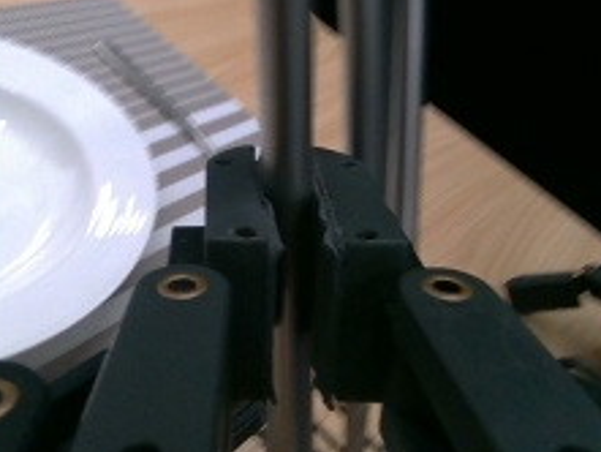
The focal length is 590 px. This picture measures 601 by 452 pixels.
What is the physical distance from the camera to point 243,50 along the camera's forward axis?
0.465m

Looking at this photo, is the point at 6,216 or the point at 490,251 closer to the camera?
the point at 6,216

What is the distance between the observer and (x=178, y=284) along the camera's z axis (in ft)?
0.244

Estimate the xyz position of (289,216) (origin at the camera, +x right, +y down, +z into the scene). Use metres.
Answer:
(-0.002, -0.002, 0.094)

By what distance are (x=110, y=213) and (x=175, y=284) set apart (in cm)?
20.5

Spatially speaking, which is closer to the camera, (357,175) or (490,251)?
(357,175)

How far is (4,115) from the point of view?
0.299 metres

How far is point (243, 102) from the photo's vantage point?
0.417 m

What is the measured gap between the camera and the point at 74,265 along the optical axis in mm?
243

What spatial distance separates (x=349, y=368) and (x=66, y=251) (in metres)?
0.202

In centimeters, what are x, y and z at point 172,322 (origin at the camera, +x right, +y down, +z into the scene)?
(-1.5, 1.1, 6.6)

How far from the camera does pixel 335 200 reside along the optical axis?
0.089 meters

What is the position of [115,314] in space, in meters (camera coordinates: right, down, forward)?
(-0.085, 0.041, 0.266)

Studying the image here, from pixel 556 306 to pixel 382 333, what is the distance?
0.313m

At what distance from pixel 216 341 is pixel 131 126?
0.260 metres

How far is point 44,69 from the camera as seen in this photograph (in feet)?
1.020

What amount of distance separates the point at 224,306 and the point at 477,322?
0.029 metres

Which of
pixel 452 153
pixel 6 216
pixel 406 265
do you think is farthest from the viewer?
pixel 452 153

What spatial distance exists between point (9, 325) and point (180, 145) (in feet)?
0.572

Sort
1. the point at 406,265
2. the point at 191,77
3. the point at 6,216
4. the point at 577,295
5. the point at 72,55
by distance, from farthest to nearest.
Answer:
the point at 191,77 → the point at 72,55 → the point at 577,295 → the point at 6,216 → the point at 406,265

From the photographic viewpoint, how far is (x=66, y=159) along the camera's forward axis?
0.292 metres

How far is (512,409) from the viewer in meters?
0.058

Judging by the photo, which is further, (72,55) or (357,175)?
(72,55)
